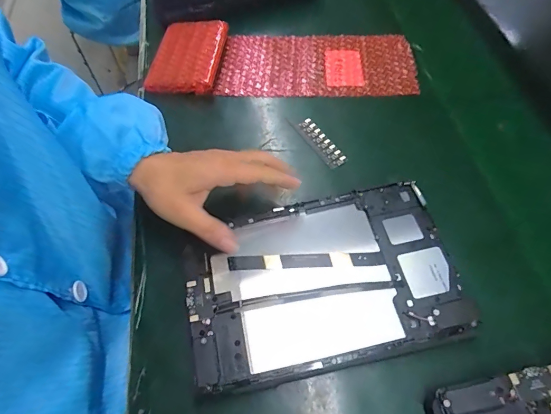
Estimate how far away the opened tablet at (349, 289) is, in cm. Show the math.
Opposite edges: (187, 317), (448, 255)
Real size ≈ 24.1 cm
Size in pixels = sqrt((448 - 187)^2 + (317 - 255)^2) = 268 px
Focal length ≈ 360 px
Distance = focal length * real size / size in pixels = 360 * 24.1 / 268 = 32.4 cm
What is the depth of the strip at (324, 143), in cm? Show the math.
Opposite edges: (301, 122), (341, 165)
Real size ≈ 7.1 cm
Size in pixels = sqrt((341 - 301)^2 + (165 - 122)^2) = 59 px
Distance = focal length * real size / size in pixels = 360 * 7.1 / 59 = 43.3 cm
